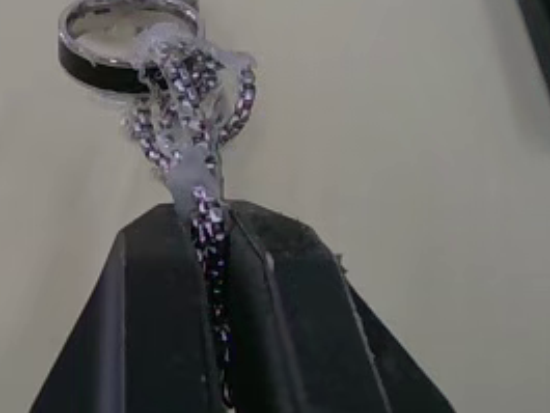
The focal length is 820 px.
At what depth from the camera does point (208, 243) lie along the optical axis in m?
0.089

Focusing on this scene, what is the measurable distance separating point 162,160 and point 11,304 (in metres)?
0.039

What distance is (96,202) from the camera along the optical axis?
15.5 cm

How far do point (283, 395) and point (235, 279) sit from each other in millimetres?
19

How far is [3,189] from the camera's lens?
0.509 feet

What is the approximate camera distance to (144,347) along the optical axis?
0.216ft

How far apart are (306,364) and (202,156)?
1.72 inches

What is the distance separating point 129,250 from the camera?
0.078m

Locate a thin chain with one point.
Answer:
(183,102)

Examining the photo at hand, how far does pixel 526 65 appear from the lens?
0.198 metres

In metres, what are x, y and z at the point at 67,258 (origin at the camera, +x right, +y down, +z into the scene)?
(-0.038, 0.010, 0.148)

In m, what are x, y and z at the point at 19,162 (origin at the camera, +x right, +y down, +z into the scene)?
(-0.051, -0.009, 0.159)

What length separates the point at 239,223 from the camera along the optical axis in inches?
3.49

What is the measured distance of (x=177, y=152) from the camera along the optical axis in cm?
11.0
